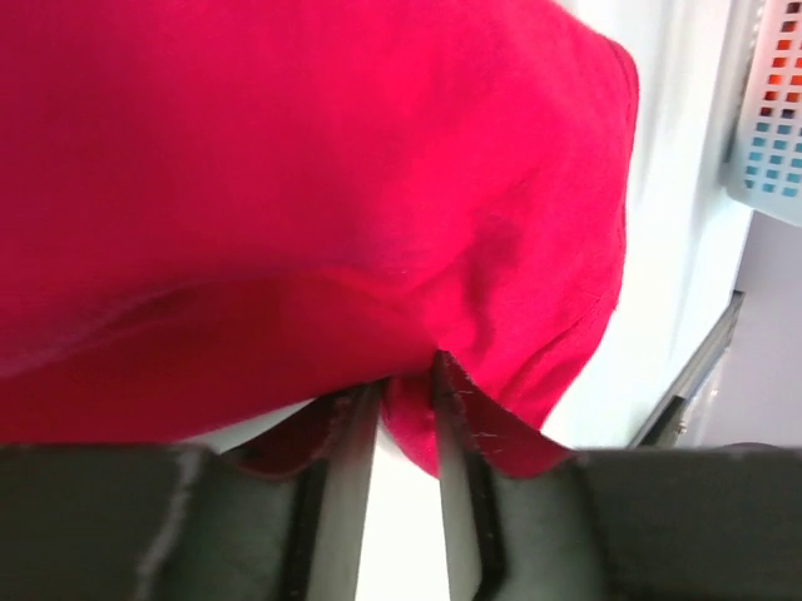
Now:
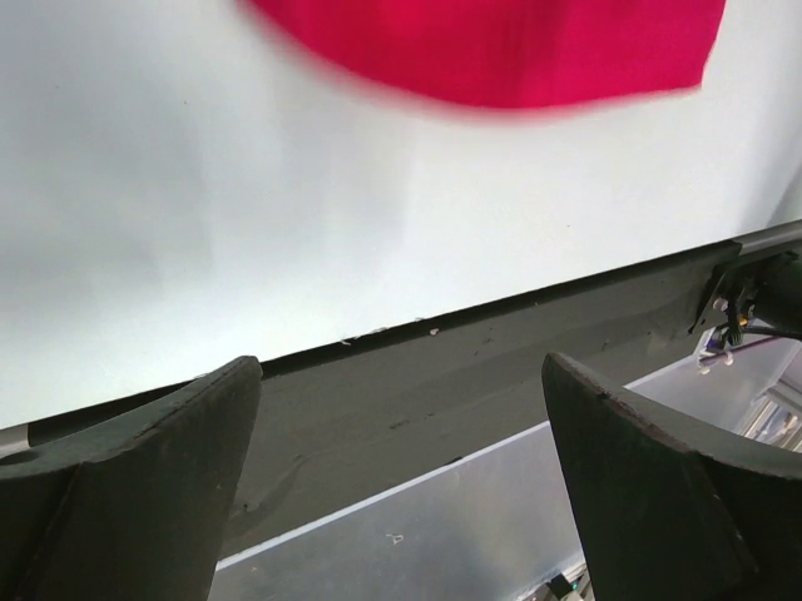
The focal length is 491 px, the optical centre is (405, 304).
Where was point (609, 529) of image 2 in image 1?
on the gripper
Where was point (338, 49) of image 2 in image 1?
out of view
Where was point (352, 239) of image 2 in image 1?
out of view
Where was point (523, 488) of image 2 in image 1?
out of view
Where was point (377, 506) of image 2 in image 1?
out of view
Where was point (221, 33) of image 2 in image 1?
out of view
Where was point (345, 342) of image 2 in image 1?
out of view
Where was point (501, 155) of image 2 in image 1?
out of view
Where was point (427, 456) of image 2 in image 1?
out of view
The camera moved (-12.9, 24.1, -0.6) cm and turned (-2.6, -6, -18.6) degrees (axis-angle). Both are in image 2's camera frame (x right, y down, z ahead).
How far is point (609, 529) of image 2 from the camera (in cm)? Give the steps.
Match in image 1: it moves with the camera, so can't triangulate
Depth: about 10.2 cm
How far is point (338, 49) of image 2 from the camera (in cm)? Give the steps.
Match in image 1: out of view, so can't triangulate
Depth: about 15.9 cm
